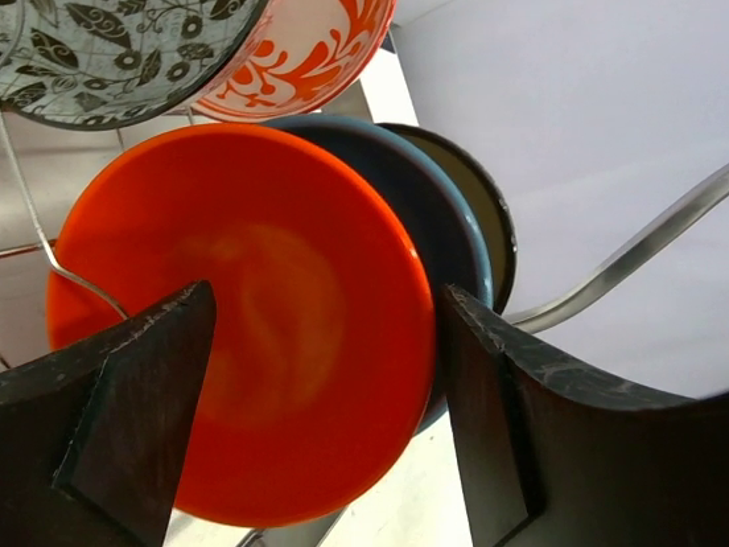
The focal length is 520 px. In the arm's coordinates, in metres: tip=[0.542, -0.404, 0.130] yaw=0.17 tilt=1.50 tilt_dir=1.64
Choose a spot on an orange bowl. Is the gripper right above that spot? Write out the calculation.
Orange bowl: at (259, 327)
Going straight down, the gripper lands at: (322, 295)
Gap right in the picture ~ 0.001 m
Gap up in the picture ~ -0.004 m
Picture right, in the arm's axes = (cos(yaw), sin(yaw)) = (cos(0.17), sin(0.17)) = (0.986, 0.169)
Picture up, in the arm's axes = (-sin(yaw), cos(yaw)) = (-0.169, 0.986)
Move = gap right * picture right + gap up * picture up = 0.001 * (0.986, 0.169) + (-0.004) * (-0.169, 0.986) = (0.002, -0.004) m
Target = tip + move = (0.542, -0.404) + (0.002, -0.004) = (0.544, -0.408) m
Distance to move = sqrt(0.002**2 + (-0.004)**2) = 0.004 m
Lined up (within 0.02 m)? 0.004 < 0.02, so yes
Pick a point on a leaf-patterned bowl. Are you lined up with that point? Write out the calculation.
Leaf-patterned bowl: at (99, 9)
Going straight down, the gripper lands at: (322, 295)
Gap right in the picture ~ -0.065 m
Gap up in the picture ~ 0.097 m
Picture right, in the arm's axes = (cos(yaw), sin(yaw)) = (cos(0.17), sin(0.17)) = (0.986, 0.169)
Picture up, in the arm's axes = (-sin(yaw), cos(yaw)) = (-0.169, 0.986)
Move = gap right * picture right + gap up * picture up = -0.065 * (0.986, 0.169) + 0.097 * (-0.169, 0.986) = (-0.080, 0.085) m
Target = tip + move = (0.542, -0.404) + (-0.080, 0.085) = (0.462, -0.319) m
Distance to move = sqrt((-0.080)**2 + 0.085**2) = 0.117 m
Lined up (within 0.02 m)? 0.117 >= 0.02, so no
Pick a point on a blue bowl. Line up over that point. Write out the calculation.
Blue bowl: at (439, 214)
Going straight down, the gripper lands at: (322, 295)
Gap right in the picture ~ 0.019 m
Gap up in the picture ~ 0.027 m
Picture right, in the arm's axes = (cos(yaw), sin(yaw)) = (cos(0.17), sin(0.17)) = (0.986, 0.169)
Picture up, in the arm's axes = (-sin(yaw), cos(yaw)) = (-0.169, 0.986)
Move = gap right * picture right + gap up * picture up = 0.019 * (0.986, 0.169) + 0.027 * (-0.169, 0.986) = (0.014, 0.030) m
Target = tip + move = (0.542, -0.404) + (0.014, 0.030) = (0.556, -0.374) m
Distance to move = sqrt(0.014**2 + 0.030**2) = 0.033 m
Lined up before moving (within 0.02 m)? 0.033 >= 0.02, so no
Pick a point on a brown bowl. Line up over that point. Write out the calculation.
Brown bowl: at (490, 214)
Going straight down, the gripper lands at: (322, 295)
Gap right in the picture ~ 0.067 m
Gap up in the picture ~ 0.054 m
Picture right, in the arm's axes = (cos(yaw), sin(yaw)) = (cos(0.17), sin(0.17)) = (0.986, 0.169)
Picture up, in the arm's axes = (-sin(yaw), cos(yaw)) = (-0.169, 0.986)
Move = gap right * picture right + gap up * picture up = 0.067 * (0.986, 0.169) + 0.054 * (-0.169, 0.986) = (0.057, 0.065) m
Target = tip + move = (0.542, -0.404) + (0.057, 0.065) = (0.599, -0.339) m
Distance to move = sqrt(0.057**2 + 0.065**2) = 0.086 m
Lined up before moving (within 0.02 m)? 0.086 >= 0.02, so no
